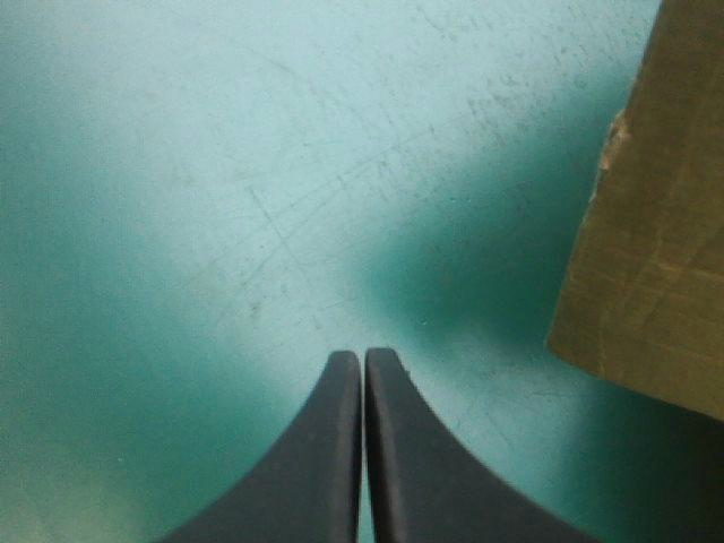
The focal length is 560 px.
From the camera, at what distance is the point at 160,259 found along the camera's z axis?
0.970 feet

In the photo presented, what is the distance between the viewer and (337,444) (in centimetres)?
8.0

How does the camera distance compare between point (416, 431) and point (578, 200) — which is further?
point (578, 200)

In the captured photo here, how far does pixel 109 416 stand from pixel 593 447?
10.06 inches

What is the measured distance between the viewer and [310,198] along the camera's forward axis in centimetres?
32.0

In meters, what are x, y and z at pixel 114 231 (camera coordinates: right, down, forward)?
(-0.127, -0.006, 0.295)

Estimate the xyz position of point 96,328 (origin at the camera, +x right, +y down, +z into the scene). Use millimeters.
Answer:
(-130, 43, 282)

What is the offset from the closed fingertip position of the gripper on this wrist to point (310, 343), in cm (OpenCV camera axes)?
(-2.7, 2.2, 17.9)

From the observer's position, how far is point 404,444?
0.263 ft

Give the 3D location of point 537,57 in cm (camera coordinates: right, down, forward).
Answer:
(11.8, -12.3, 37.0)

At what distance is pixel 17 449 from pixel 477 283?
0.247 m

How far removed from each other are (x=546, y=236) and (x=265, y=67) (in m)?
0.197

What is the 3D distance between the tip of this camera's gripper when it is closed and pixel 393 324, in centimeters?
19.1

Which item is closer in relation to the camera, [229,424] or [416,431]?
[416,431]

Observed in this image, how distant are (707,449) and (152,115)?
0.369 meters

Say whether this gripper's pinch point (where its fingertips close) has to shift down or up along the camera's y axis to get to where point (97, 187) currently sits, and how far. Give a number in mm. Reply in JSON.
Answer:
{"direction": "up", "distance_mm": 61}

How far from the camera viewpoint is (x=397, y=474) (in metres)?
0.073

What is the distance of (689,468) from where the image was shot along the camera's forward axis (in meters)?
0.320

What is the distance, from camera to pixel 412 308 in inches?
12.38

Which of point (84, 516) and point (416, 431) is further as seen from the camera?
point (84, 516)

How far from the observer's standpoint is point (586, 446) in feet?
1.026

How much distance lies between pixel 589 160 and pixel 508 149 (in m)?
0.055

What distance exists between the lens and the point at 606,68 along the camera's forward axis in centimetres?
37.8

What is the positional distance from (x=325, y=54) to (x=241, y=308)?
0.162 metres

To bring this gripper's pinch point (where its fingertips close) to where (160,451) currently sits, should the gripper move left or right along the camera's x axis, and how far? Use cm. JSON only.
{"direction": "left", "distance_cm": 9.7}
